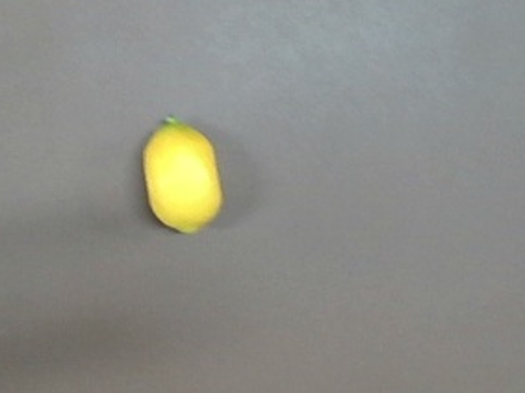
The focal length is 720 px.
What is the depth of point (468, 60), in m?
0.591
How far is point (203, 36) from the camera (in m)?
0.586
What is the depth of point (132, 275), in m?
0.627
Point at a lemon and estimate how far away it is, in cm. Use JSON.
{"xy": [184, 177], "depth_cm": 54.8}
